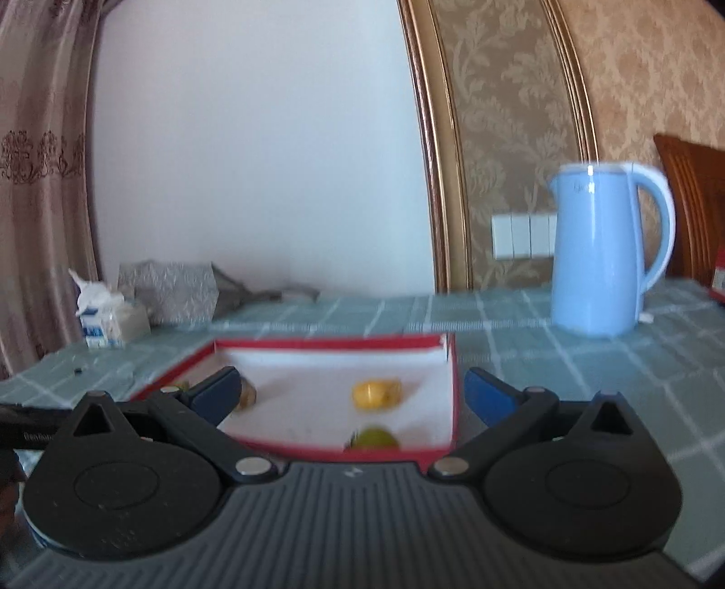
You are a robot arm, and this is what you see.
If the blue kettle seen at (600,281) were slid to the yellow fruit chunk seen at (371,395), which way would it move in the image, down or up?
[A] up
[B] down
[B] down
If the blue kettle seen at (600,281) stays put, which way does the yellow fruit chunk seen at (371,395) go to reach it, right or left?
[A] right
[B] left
[A] right
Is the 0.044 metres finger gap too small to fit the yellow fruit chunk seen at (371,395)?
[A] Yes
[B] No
[B] No
